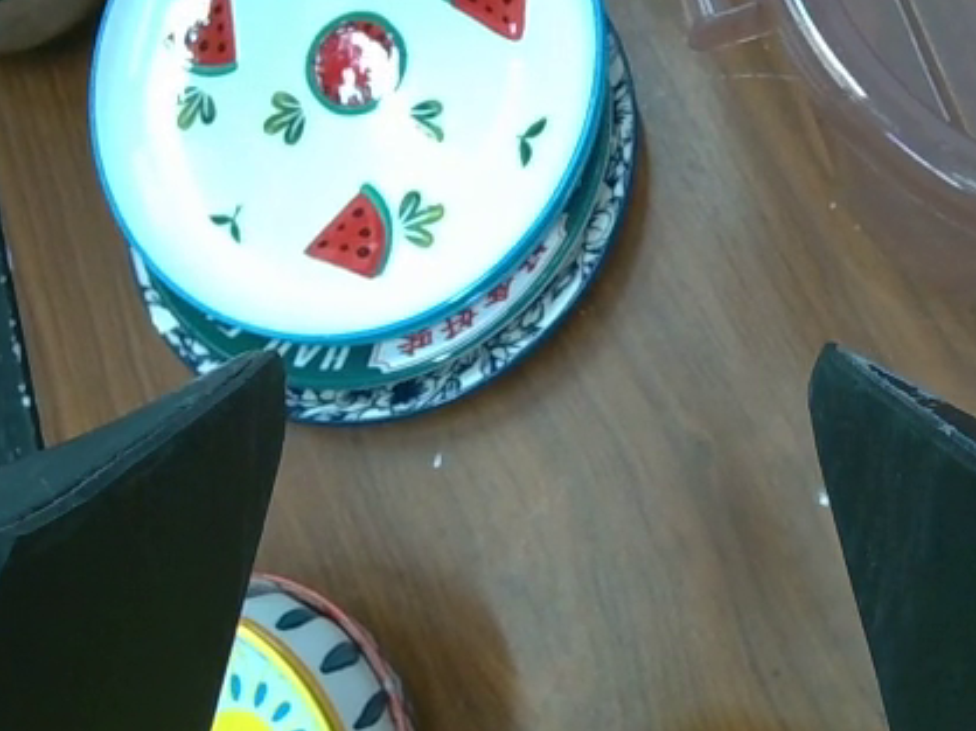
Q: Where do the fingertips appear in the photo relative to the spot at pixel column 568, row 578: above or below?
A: above
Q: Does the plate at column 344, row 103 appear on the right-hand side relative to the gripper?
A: no
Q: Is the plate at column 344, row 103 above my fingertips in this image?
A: yes
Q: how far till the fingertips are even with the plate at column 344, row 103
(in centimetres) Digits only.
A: 18
